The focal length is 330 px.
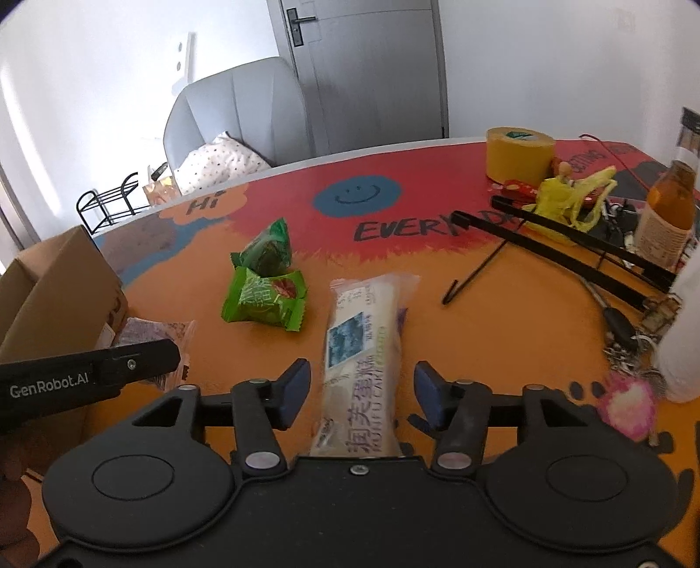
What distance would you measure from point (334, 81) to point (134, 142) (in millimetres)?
1301

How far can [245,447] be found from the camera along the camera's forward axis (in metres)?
0.060

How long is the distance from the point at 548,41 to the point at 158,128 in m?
1.988

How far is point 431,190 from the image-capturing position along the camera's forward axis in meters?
0.332

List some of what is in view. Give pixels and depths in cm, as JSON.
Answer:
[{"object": "cartoon-printed table", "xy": [503, 315], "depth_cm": 20.4}, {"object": "green packets", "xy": [263, 302], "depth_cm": 21.4}, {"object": "tape roll", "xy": [519, 153], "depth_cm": 28.5}]

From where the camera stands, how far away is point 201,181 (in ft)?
2.670

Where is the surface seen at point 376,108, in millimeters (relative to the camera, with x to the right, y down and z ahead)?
(96, -1033, 1669)

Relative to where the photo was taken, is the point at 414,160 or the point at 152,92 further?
the point at 152,92

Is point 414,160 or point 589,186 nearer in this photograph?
point 589,186

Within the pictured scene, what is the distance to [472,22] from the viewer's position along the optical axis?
971 millimetres

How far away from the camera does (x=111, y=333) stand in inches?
9.26

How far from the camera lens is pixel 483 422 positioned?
7.1cm

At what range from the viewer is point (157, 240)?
36.5 cm

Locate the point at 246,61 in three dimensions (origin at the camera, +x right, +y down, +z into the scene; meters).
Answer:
(-0.618, -1.242, 1.390)

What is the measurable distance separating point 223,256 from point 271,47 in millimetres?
1682

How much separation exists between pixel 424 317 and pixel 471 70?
1470 mm

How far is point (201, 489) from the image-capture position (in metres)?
0.045

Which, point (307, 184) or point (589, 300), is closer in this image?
point (589, 300)
